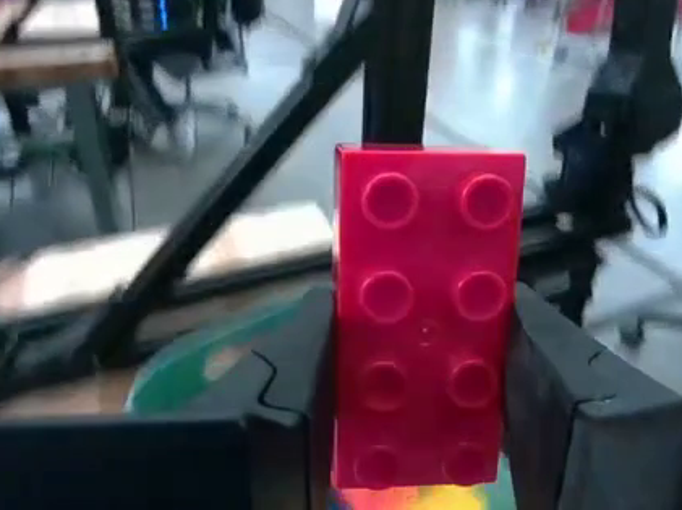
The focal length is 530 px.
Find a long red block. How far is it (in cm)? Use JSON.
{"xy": [428, 316], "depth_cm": 9.2}
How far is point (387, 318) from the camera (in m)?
0.09
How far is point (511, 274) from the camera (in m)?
0.09
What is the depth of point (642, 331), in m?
1.51
